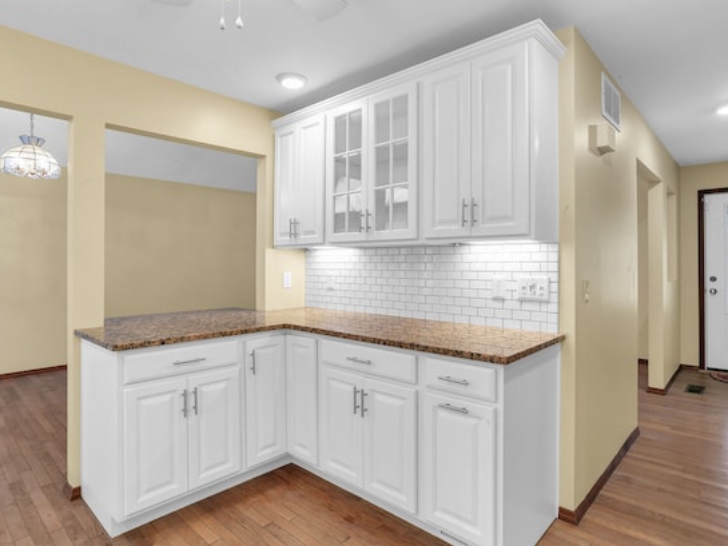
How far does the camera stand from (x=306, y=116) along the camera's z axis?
3.11m

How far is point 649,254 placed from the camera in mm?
4230

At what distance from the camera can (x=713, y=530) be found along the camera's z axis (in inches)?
80.1

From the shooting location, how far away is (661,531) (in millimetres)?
2040

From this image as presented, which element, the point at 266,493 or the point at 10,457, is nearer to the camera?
the point at 266,493

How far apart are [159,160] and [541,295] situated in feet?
15.4

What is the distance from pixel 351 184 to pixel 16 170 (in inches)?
116

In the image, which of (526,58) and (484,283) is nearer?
(526,58)

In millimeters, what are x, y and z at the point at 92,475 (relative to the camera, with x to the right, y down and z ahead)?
(-1424, 1071, 2356)

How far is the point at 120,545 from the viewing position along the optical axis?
208 cm

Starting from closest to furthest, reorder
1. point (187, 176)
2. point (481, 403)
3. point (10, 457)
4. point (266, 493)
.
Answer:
point (481, 403)
point (266, 493)
point (10, 457)
point (187, 176)

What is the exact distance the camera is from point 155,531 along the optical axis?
218 cm

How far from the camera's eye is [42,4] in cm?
213

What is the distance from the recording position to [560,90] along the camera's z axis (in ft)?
7.06

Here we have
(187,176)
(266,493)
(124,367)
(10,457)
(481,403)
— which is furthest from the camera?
(187,176)

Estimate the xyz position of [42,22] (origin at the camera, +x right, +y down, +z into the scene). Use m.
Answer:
(-1.62, -1.27, 2.26)

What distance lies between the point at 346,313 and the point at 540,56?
2.08 meters

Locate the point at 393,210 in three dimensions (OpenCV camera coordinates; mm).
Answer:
(180, -375, 2563)

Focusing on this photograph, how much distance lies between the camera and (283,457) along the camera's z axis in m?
2.78

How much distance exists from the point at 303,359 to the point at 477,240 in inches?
49.0

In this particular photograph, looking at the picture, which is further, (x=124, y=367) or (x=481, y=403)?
(x=124, y=367)

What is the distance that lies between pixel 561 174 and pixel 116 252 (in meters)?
5.24

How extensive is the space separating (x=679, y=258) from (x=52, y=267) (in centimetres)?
746
